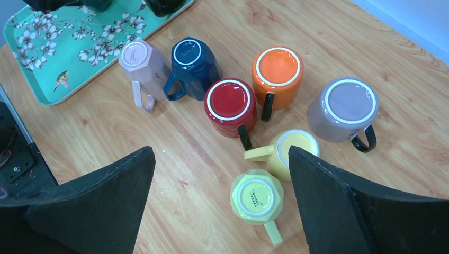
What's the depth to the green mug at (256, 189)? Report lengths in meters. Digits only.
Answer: 0.298
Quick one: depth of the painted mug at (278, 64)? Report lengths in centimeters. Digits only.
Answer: 36.6
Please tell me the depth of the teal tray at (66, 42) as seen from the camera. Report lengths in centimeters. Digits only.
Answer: 55.1
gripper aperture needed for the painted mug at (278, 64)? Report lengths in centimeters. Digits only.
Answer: 7.5
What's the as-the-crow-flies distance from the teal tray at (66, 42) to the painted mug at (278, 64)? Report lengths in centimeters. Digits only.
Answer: 51.8
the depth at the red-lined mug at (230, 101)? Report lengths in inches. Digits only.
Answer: 14.2
